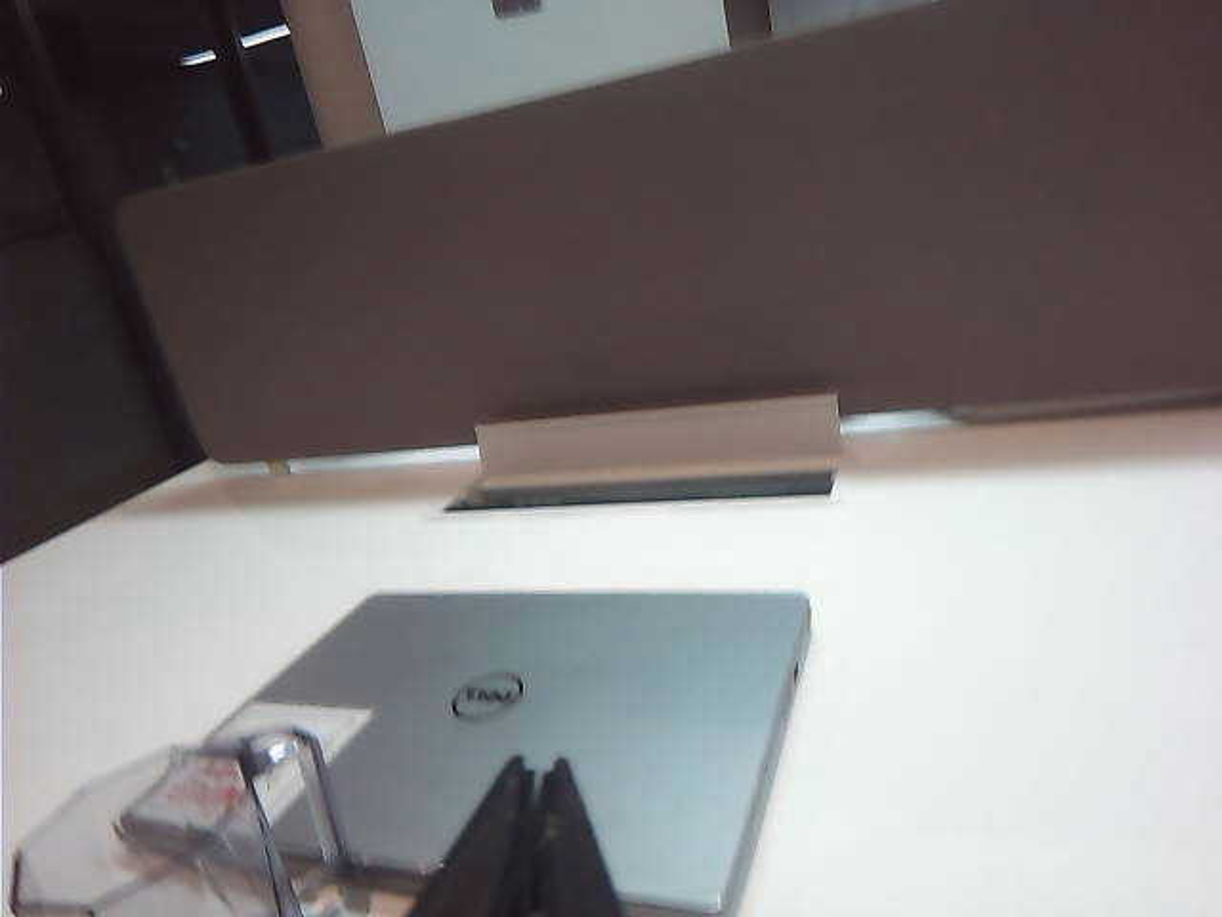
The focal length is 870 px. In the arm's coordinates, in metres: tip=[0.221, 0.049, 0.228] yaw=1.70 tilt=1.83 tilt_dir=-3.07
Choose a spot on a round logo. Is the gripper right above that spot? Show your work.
Round logo: at (487, 698)
Where the gripper would land: below the picture
Offset right in the picture: about -0.105 m
Offset up in the picture: about 0.340 m
Picture right, in the arm's axes = (cos(yaw), sin(yaw)) = (cos(1.70), sin(1.70)) = (-0.129, 0.992)
Picture up, in the arm's axes = (-sin(yaw), cos(yaw)) = (-0.992, -0.129)
Move = offset right * picture right + offset up * picture up = -0.105 * (-0.129, 0.992) + 0.340 * (-0.992, -0.129) = (-0.324, -0.148) m
New position = tip + move = (0.221, 0.049) + (-0.324, -0.148) = (-0.103, -0.099) m
Distance to move = sqrt((-0.324)^2 + (-0.148)^2) = 0.356 m
Lined up (within 0.02 m)? 0.356 >= 0.02, so no
